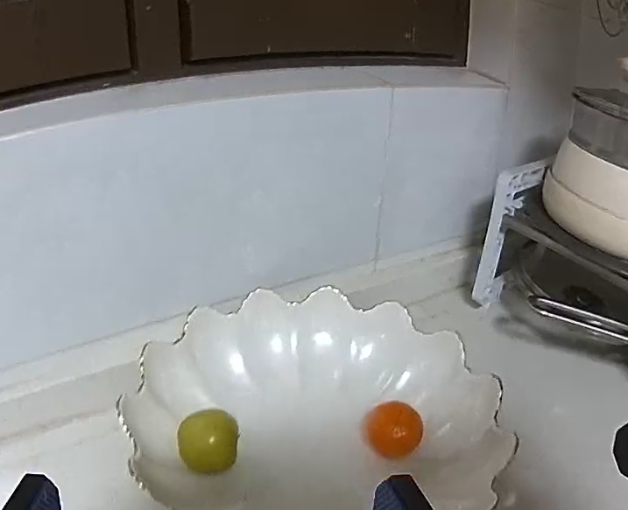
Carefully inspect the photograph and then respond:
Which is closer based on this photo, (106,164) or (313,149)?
(106,164)

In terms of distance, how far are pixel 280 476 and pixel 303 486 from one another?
0.02m

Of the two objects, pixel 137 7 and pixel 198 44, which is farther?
pixel 198 44

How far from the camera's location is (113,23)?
0.38 meters

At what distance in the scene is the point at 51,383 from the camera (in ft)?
1.29

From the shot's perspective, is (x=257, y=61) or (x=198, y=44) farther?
(x=257, y=61)

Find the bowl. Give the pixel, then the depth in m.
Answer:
(314, 352), 0.478 m

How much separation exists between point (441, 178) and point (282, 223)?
0.20 meters

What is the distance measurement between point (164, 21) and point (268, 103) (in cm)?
11.2

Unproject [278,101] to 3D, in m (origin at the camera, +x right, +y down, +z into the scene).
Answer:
(-0.026, -0.125, 0.424)

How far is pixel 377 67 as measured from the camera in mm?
538

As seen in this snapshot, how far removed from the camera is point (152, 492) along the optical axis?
0.29m

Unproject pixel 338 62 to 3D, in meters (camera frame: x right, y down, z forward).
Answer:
(0.030, -0.193, 0.518)

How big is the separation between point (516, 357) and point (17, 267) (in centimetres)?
48.7

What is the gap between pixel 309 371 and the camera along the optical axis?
0.47 metres

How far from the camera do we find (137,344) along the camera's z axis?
437mm

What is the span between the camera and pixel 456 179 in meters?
0.60

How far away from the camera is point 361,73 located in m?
0.50
